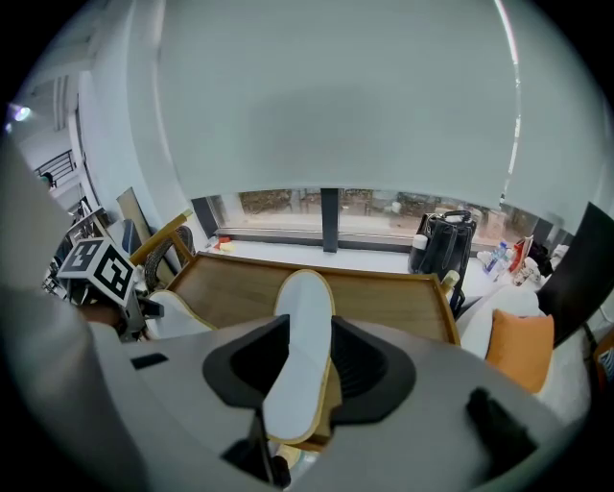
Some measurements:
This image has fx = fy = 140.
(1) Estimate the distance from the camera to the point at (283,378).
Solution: 15.5 cm or so.
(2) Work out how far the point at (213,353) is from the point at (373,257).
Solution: Somewhere around 79.0 cm.
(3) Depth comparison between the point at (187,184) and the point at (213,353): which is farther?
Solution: The point at (187,184).
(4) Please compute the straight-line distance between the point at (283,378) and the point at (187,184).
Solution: It's about 104.2 cm.
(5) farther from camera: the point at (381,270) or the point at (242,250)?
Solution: It's the point at (242,250).
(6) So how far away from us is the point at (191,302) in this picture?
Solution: The camera is 27.4 cm from the point at (191,302).
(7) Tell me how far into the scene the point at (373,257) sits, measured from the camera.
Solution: It's 74.1 cm away.
